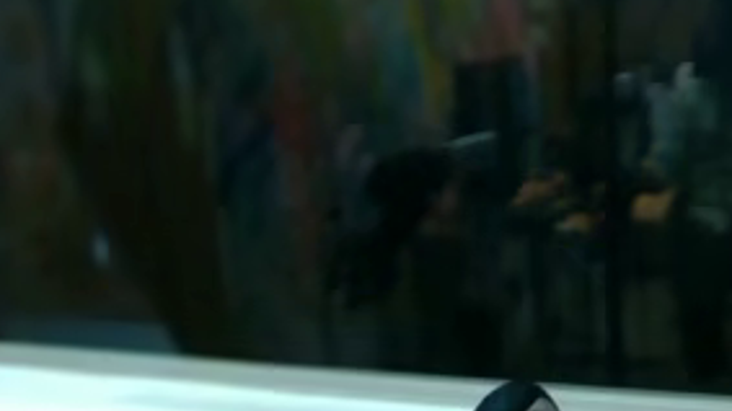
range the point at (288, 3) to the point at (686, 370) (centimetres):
41.1
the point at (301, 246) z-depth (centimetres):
71.4
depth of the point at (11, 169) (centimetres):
82.4
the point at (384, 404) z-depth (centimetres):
65.5
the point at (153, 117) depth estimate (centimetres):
74.1
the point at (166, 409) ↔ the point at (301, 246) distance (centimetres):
19.2
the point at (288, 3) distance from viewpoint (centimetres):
66.2
